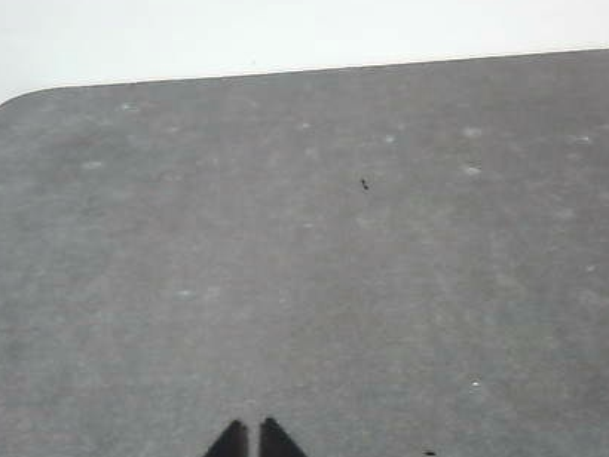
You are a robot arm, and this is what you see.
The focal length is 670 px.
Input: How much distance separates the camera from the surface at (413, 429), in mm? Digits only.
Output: 275
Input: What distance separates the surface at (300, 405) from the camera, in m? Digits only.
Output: 0.289
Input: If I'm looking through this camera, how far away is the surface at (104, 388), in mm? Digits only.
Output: 301
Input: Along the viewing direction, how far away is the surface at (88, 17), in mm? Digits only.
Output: 671
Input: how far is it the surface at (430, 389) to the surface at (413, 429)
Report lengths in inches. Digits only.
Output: 1.0
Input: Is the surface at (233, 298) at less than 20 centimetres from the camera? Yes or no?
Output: no
